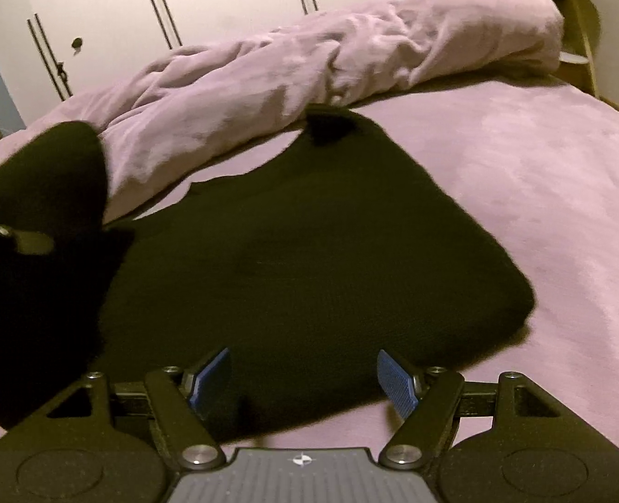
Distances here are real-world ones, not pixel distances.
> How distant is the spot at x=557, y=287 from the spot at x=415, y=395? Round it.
17 cm
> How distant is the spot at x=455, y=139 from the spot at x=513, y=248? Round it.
18 cm
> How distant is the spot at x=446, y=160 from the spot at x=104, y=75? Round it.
215 cm
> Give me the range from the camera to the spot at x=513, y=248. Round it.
22 cm
